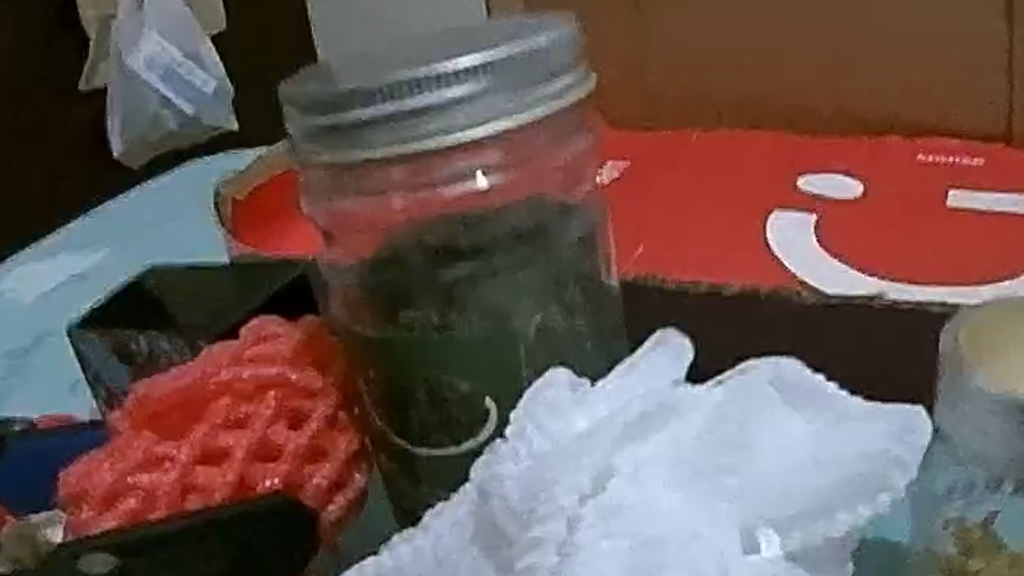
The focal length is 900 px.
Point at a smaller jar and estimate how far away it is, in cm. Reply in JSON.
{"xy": [444, 153], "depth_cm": 13.5}
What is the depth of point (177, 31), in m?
1.144
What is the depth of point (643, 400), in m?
0.134
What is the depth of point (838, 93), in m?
0.453
